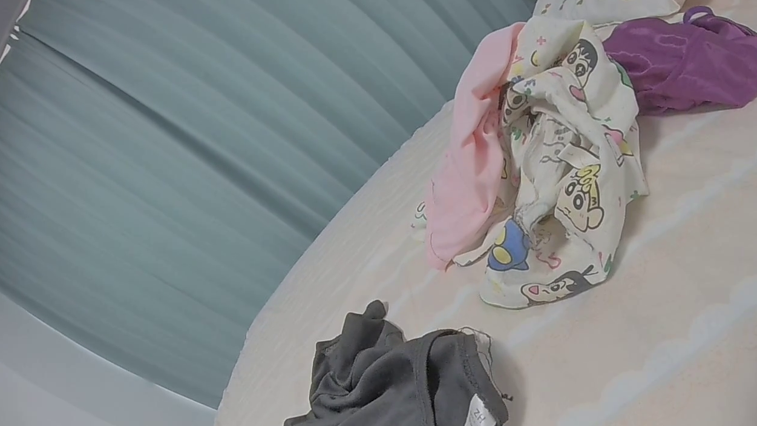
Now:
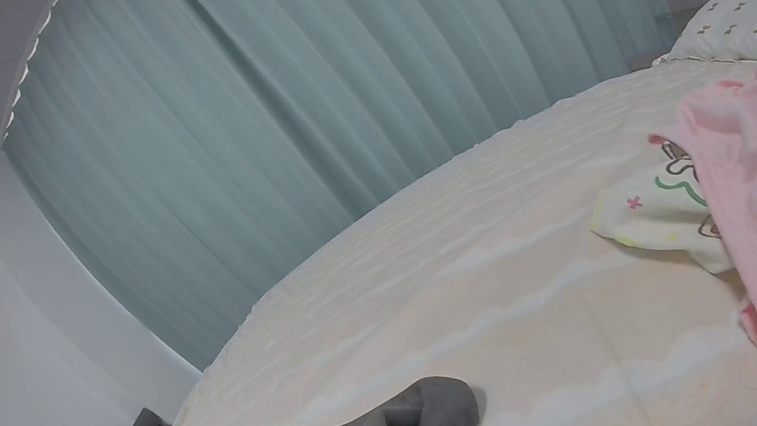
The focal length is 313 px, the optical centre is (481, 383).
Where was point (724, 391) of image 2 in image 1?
[431, 285]
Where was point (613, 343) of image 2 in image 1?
[410, 282]
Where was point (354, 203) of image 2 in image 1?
[307, 226]
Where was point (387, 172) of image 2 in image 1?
[328, 193]
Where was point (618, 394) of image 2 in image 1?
[408, 298]
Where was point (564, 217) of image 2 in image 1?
[410, 229]
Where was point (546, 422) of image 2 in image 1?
[390, 314]
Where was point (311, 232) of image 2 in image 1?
[277, 260]
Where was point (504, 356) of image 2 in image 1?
[382, 300]
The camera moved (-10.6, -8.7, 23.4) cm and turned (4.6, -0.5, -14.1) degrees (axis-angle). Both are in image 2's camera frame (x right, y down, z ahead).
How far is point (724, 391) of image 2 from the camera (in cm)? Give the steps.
Same point in image 1: (431, 285)
Lens distortion: too large to triangulate
Depth ≈ 8.8 cm
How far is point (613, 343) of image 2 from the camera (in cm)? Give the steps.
Same point in image 1: (410, 282)
Lens distortion: small
Corrected for the turn = (410, 282) rotated by (-4.6, 0.5, 14.1) degrees = (438, 296)
Shift in x = 438 - 613 = -175 px
Pixels from centre = 438 - 481 = -43 px
Depth = (focal length · move right - pixels from centre · move ahead) / shift = (313 · (-10.6) - (-43) · 23.4) / (-175) = (-3317.8 - (-1006.2)) / (-175) = -2311.6 / (-175) = 13.2 cm
